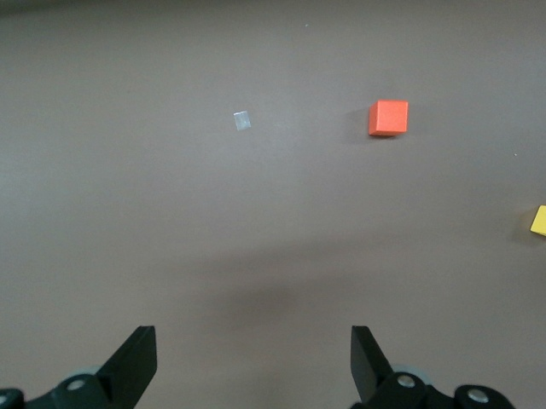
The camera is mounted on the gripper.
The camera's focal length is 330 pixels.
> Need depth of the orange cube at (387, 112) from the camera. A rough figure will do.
53 centimetres
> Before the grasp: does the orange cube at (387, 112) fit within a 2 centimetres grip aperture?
nope
